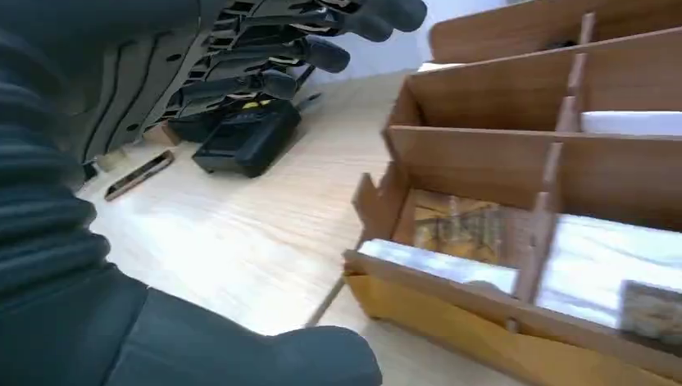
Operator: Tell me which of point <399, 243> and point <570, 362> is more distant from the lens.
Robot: point <399, 243>
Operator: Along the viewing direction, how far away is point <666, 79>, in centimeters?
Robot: 17
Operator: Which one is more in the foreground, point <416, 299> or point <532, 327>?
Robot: point <532, 327>
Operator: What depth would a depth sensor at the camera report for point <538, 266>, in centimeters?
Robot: 16
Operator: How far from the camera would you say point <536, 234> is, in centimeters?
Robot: 15
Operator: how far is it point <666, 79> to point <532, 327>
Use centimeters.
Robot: 13
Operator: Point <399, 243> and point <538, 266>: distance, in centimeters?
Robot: 8
